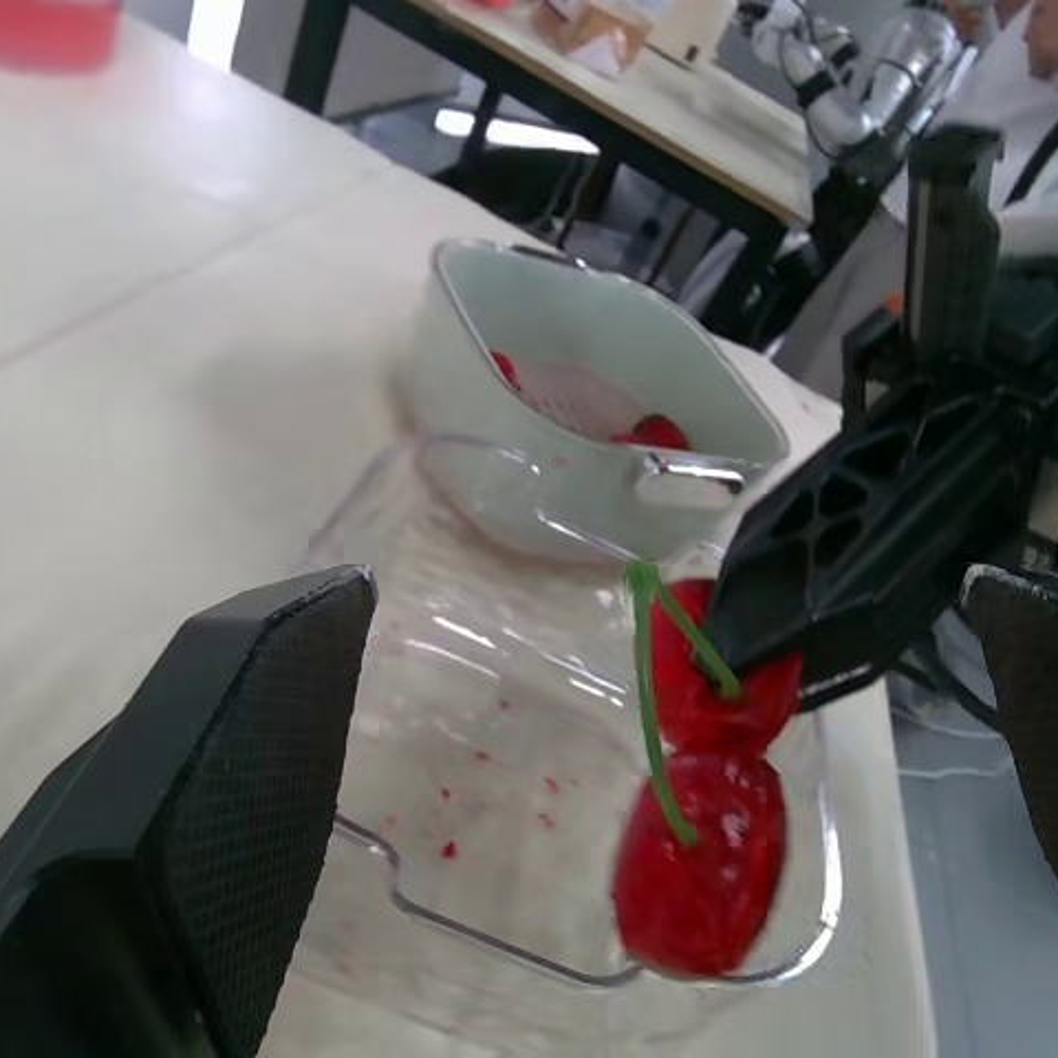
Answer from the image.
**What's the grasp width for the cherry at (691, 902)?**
2.3 centimetres.

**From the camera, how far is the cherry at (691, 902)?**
11.7 centimetres.

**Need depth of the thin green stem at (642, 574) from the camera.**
13.1 centimetres.

